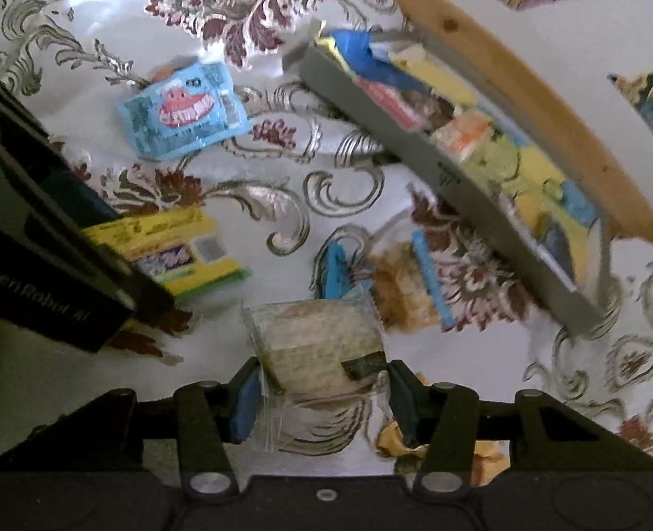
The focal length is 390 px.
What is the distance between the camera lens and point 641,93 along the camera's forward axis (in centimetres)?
39.2

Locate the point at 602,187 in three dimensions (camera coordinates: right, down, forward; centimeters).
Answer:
(36.5, -10.6, 42.3)

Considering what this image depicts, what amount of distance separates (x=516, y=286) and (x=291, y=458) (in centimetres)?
22.2

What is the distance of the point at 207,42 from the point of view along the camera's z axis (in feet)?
0.97

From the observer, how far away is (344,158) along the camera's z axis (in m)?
0.31

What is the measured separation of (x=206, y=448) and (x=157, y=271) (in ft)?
0.42

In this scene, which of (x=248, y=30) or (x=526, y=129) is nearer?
(x=248, y=30)

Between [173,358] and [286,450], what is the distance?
65mm

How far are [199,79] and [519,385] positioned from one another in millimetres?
324

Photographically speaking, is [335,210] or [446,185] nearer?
[335,210]

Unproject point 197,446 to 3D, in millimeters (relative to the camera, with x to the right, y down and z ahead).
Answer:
(-24, 33, 65)

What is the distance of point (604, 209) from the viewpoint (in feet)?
1.39

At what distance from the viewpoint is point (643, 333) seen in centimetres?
28.0

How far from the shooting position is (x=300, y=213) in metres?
0.26

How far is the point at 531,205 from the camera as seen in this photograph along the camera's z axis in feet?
1.26

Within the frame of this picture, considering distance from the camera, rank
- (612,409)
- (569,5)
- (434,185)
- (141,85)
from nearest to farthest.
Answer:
(612,409) → (141,85) → (434,185) → (569,5)

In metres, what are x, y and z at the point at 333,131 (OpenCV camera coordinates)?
(0.006, -0.110, 0.312)

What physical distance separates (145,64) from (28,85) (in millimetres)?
101

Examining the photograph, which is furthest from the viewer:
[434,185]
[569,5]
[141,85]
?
[569,5]

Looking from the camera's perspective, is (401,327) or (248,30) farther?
(248,30)

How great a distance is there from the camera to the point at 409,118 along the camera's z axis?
0.29 metres

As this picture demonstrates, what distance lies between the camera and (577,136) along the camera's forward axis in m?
0.42

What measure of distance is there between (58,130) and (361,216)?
0.21 meters
